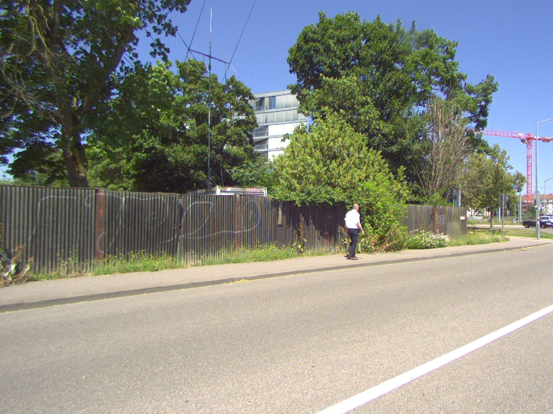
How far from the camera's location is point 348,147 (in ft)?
57.0

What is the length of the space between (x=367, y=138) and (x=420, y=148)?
3.19m

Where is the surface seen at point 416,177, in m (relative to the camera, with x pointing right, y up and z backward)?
(8.98, 1.81, -21.97)

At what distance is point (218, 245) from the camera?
10.7 meters

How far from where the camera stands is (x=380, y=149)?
21303 millimetres

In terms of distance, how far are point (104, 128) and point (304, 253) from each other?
9.83 metres

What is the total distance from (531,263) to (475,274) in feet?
13.0

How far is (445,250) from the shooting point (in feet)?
45.7

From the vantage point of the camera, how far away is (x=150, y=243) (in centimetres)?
948

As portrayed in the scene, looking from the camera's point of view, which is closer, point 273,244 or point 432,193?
point 273,244

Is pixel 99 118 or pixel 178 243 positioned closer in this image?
pixel 178 243

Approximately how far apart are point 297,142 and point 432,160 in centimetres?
836

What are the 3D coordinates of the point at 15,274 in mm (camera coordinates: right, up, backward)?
(-5435, -1351, -7200)

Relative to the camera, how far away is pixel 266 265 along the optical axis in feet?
32.2

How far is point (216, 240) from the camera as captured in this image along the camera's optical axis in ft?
34.9

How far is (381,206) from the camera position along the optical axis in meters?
14.7

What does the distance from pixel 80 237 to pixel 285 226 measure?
252 inches

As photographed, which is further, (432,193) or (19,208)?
(432,193)

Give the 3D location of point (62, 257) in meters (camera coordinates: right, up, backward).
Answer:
(-5.07, -1.16, -8.21)

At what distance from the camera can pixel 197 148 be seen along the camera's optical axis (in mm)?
28694

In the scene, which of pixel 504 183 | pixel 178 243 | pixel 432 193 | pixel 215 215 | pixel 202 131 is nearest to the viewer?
pixel 178 243

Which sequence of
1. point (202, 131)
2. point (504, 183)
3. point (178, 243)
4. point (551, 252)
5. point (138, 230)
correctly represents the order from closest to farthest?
point (138, 230) → point (178, 243) → point (551, 252) → point (202, 131) → point (504, 183)

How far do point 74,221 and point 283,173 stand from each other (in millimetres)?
13110
